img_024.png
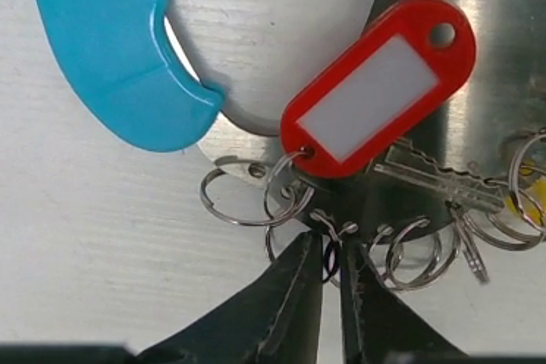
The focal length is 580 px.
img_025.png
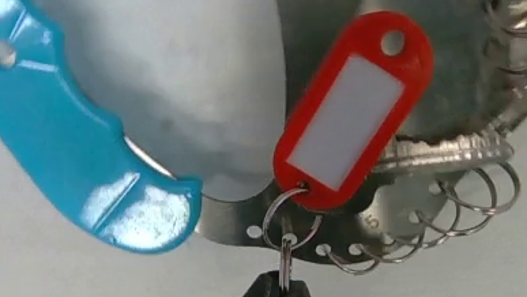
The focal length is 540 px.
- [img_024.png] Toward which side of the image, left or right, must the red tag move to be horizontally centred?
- Left.
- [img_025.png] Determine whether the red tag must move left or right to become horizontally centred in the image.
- Left.
